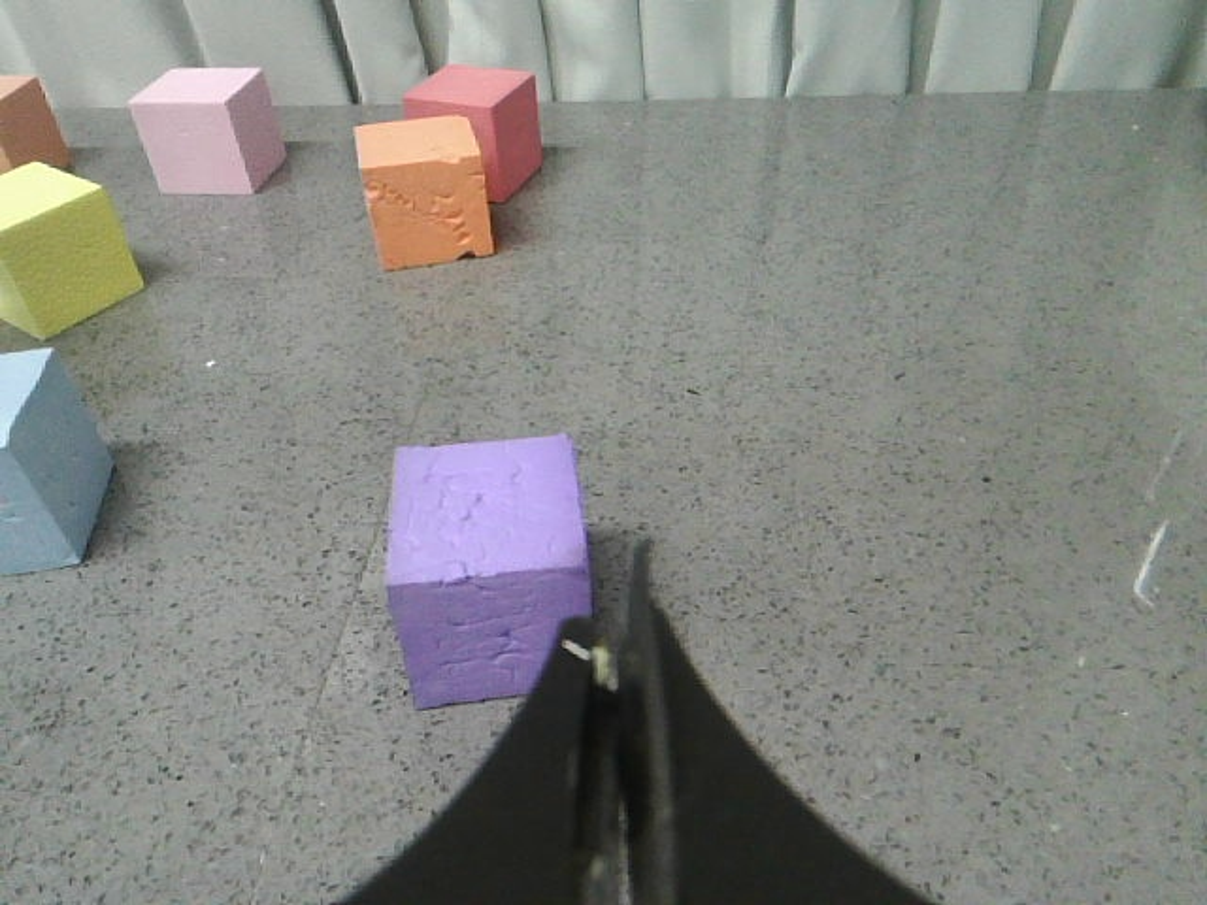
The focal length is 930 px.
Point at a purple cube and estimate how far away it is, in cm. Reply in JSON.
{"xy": [487, 570], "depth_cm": 26.5}
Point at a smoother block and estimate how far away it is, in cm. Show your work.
Location: (496, 98)
Endpoints: (442, 69), (539, 164)
Apparent span = sqrt((539 - 442)^2 + (164 - 69)^2) = 136 px
Physical span: about 8.1 cm
Depth = focal length * physical span / apparent span = 930 * 8.1 / 136 = 55.4 cm
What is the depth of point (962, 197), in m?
0.556
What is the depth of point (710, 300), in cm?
48.0
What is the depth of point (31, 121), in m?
0.604
